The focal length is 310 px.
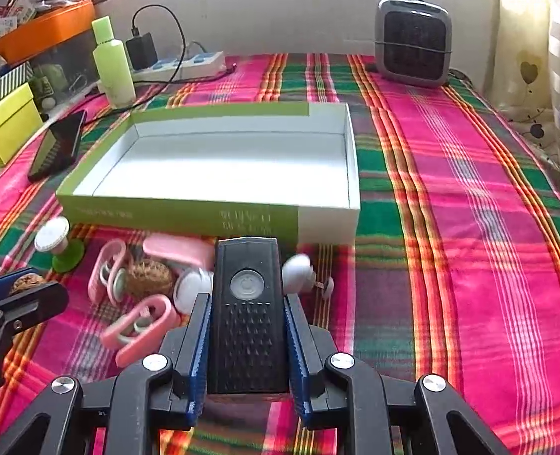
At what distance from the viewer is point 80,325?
0.168 m

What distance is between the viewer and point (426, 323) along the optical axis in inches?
6.36

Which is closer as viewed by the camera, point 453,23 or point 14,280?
point 14,280

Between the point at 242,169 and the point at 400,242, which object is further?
the point at 242,169

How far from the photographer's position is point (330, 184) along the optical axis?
24.7 cm

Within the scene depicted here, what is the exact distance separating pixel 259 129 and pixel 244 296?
232mm

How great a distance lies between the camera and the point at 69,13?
0.408m

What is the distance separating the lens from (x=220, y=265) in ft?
0.395

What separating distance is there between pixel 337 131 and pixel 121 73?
0.338 meters

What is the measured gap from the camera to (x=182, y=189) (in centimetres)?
25.4

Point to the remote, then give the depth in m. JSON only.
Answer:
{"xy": [247, 316], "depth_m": 0.105}

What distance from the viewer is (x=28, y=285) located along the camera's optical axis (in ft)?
0.415

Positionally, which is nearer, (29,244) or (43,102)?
(29,244)

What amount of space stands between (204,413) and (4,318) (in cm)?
11.0

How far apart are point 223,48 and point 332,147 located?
487 mm

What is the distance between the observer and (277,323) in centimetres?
10.4

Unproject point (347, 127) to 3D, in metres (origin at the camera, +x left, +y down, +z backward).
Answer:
(-0.062, -0.089, -0.263)

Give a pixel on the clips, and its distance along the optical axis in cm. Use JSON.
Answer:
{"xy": [142, 331], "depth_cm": 15.3}

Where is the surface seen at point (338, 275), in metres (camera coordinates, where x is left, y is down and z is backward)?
(-0.037, 0.030, -0.189)
